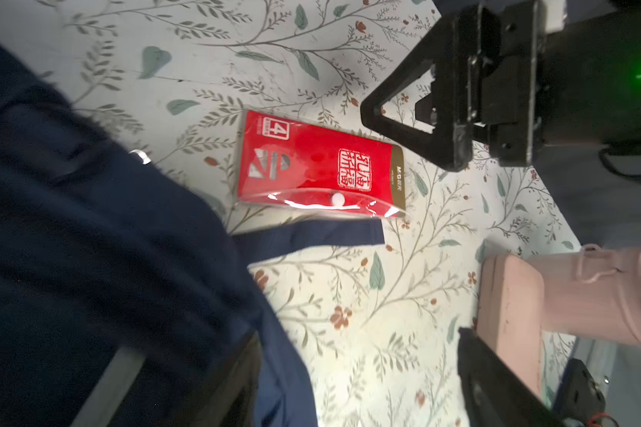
Operator: For the red packet, the stationary target, which direction must the blue fabric at (88, 214) be moved horizontally in the image?
Robot: Right.
Operator: What is the depth of the blue fabric at (88, 214) relative to the red packet, as seen from the camera: farther or closer?
Robot: Closer.
Operator: Quick check: is the red packet narrow enough for fingers that open to 1.4 inches? (Y/N)
Robot: N.
